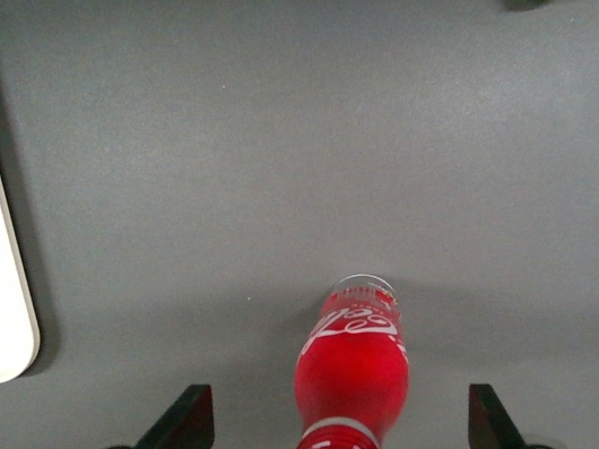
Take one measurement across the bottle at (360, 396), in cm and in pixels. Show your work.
True span ~ 4.6 cm
Endpoints: (294, 392), (405, 399)
Apparent span = sqrt((405 - 294)**2 + (399 - 392)**2) = 111 px
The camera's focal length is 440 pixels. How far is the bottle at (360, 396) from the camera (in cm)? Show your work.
Distance from the camera = focal length * true span / apparent span = 440 * 4.6 / 111 = 18.2 cm
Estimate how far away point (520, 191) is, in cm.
28.4
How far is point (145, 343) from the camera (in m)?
0.303
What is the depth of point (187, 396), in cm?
13.0
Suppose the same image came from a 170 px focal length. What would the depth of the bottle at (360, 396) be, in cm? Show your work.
Distance from the camera = focal length * true span / apparent span = 170 * 4.6 / 111 = 7.0 cm
